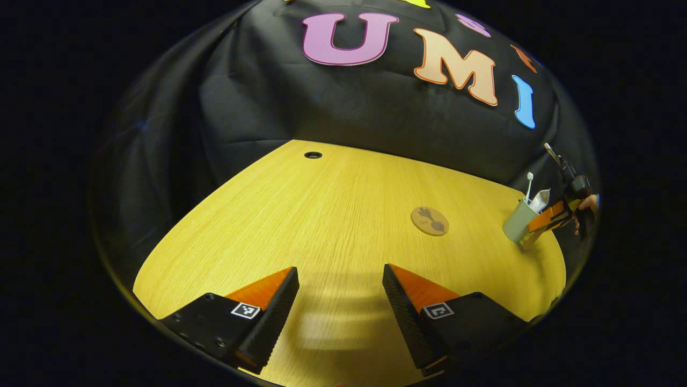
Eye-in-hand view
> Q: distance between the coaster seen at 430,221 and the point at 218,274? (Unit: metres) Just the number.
0.348
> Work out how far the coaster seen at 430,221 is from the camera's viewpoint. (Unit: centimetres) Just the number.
28.7
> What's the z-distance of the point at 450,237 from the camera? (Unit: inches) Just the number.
10.2
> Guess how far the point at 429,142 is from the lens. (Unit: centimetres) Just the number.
50.6
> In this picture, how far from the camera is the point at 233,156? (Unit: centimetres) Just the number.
52.7
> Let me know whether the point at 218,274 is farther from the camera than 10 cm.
yes
